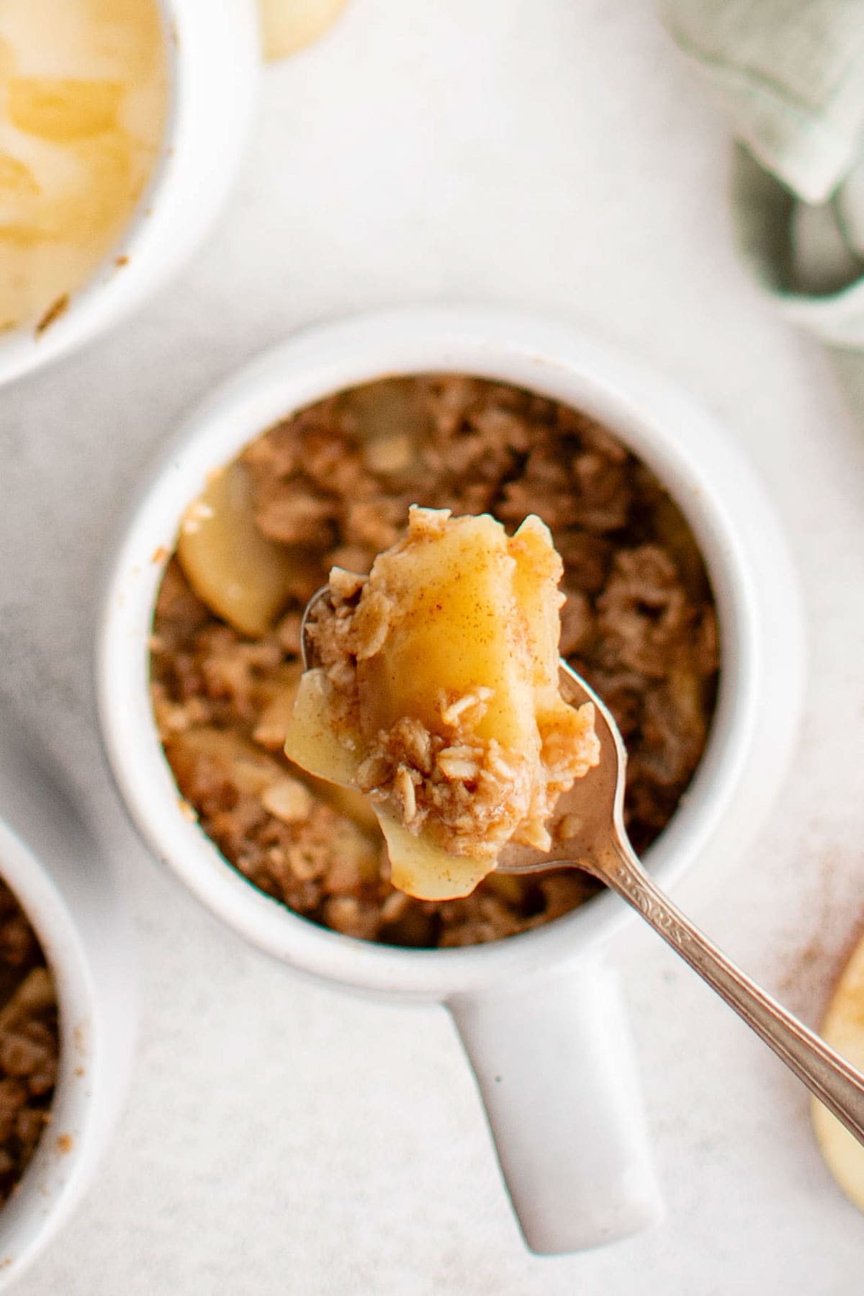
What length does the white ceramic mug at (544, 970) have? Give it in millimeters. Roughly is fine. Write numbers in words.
one hundred sixty-four millimetres
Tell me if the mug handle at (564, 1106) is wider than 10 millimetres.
yes
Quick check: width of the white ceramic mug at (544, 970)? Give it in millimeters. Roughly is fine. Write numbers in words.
one hundred sixteen millimetres
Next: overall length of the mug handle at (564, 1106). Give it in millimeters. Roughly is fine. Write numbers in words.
forty-five millimetres
